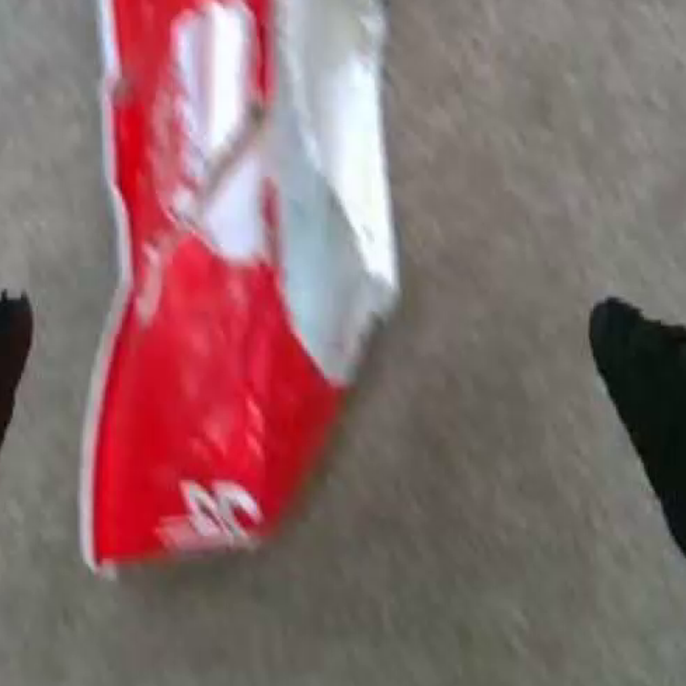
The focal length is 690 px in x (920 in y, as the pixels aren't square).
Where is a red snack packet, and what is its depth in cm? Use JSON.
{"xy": [240, 16], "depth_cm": 16.6}
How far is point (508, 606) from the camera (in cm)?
18.0
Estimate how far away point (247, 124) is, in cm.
16.5
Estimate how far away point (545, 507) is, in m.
0.183
